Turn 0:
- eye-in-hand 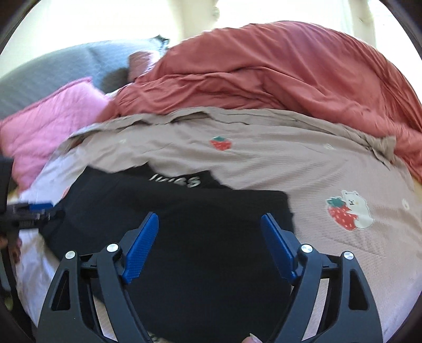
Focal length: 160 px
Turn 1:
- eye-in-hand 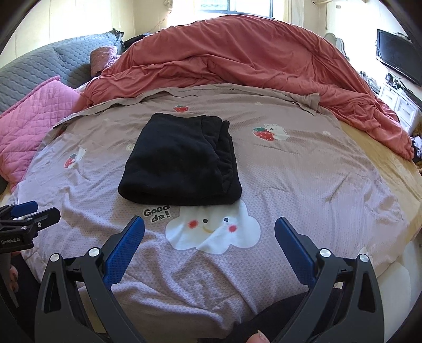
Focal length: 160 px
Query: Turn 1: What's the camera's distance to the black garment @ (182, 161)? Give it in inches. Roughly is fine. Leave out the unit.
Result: 10
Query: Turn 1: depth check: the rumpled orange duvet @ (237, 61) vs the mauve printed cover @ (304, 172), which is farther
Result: rumpled orange duvet
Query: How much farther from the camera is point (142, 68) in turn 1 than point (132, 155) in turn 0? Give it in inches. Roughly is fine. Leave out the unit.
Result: 8
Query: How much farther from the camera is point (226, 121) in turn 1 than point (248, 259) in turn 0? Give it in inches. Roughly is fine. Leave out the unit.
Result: 8
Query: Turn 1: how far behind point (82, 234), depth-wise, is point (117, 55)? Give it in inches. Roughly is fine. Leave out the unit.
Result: 28
